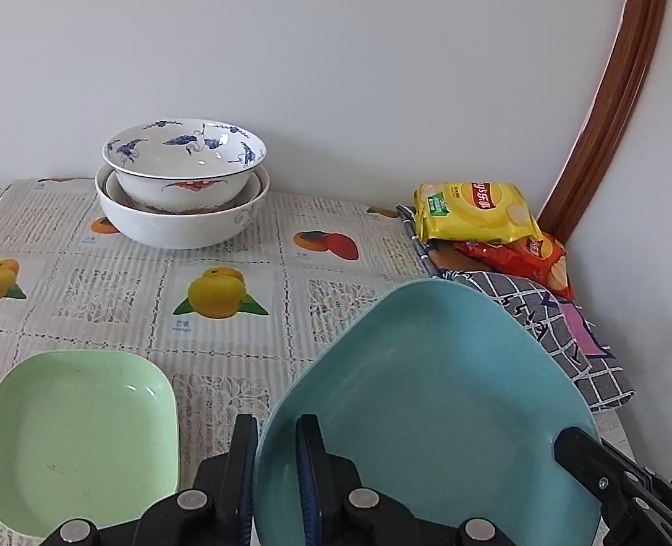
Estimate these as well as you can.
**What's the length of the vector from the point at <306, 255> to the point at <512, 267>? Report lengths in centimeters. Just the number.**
31.1

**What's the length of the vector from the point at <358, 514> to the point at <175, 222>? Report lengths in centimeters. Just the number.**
31.7

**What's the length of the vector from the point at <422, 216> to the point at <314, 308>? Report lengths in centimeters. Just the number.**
23.1

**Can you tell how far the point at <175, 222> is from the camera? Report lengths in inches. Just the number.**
12.9

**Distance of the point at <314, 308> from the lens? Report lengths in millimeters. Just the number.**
382

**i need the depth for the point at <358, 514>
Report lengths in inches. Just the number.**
2.7

